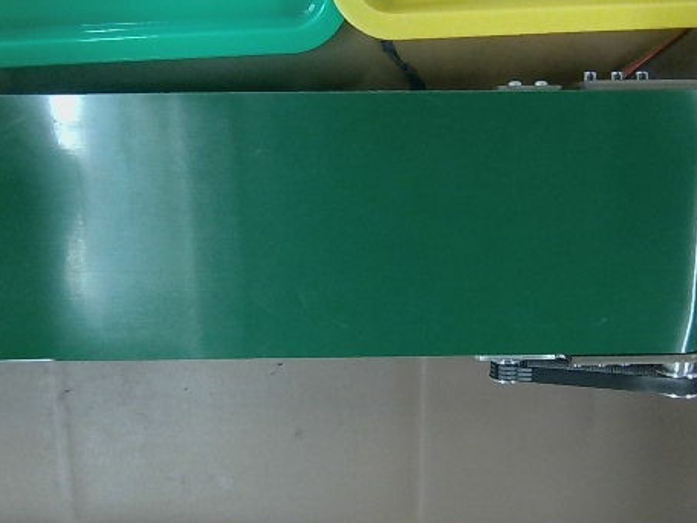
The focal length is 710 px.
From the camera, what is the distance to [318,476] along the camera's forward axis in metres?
0.50

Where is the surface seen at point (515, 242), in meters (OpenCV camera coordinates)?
(0.093, -0.011, 0.389)

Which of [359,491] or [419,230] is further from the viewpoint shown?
[359,491]

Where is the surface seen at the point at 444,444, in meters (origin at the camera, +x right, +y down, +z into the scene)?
(0.067, 0.129, 0.490)

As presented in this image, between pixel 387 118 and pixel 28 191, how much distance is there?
198mm

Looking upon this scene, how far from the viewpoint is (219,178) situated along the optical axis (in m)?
0.39

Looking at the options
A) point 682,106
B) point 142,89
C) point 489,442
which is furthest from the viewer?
point 489,442

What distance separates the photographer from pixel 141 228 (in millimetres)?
399

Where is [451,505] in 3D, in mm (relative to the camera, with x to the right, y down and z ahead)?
(74, 175, 498)

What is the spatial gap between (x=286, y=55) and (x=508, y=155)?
0.516ft

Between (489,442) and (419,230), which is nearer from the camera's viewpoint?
(419,230)

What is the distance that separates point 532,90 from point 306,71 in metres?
0.15

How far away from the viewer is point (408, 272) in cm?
39.6

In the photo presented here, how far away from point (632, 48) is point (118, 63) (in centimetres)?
31.8

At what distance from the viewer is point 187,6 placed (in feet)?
1.45

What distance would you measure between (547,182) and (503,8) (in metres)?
0.11

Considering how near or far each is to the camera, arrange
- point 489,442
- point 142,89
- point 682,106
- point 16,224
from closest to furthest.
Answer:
point 682,106 → point 16,224 → point 142,89 → point 489,442

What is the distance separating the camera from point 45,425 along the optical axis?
502 mm

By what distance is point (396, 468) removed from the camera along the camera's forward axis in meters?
0.49

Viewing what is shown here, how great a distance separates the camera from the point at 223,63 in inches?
17.70

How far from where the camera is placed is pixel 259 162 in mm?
389

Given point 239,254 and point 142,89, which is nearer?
point 239,254

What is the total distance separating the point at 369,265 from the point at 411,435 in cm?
15.5
